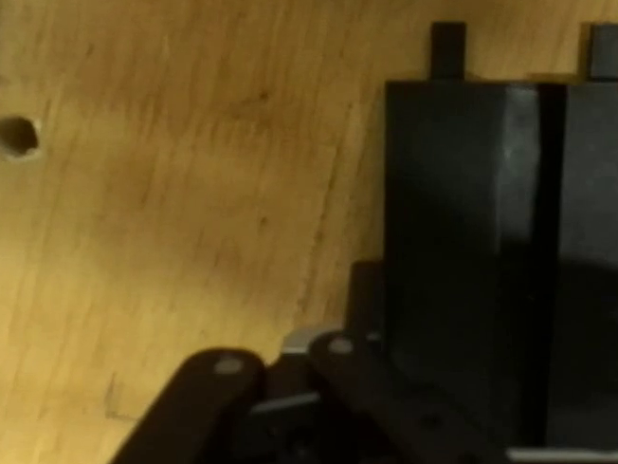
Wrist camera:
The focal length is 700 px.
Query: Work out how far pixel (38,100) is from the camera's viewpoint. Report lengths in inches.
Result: 6 in
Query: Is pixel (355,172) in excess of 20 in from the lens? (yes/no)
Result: no
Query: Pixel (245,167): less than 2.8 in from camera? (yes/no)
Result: no
